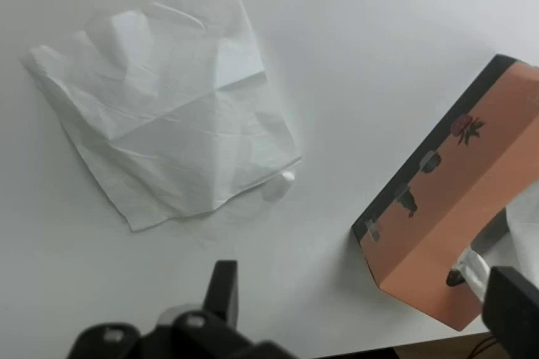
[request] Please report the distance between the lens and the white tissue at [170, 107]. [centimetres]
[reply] Approx. 44.4 cm
